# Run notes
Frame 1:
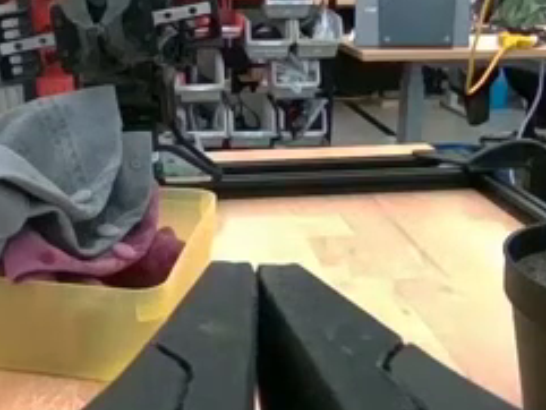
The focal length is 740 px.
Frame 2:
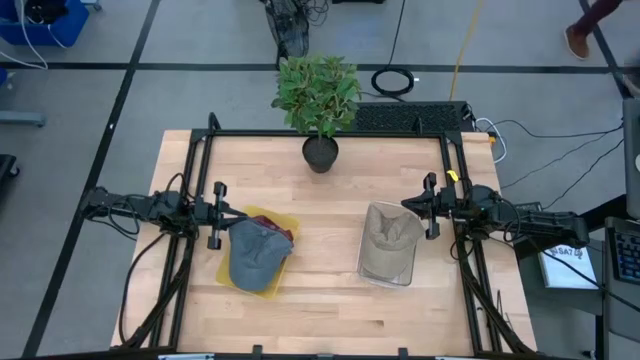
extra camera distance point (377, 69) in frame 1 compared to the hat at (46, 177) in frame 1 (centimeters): 238
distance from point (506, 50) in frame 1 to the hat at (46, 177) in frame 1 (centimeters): 218
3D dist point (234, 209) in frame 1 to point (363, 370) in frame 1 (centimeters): 68
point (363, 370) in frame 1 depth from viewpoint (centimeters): 7
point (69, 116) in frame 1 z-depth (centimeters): 48
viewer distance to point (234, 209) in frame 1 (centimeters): 75
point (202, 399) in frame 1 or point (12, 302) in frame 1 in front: point (202, 399) in frame 1
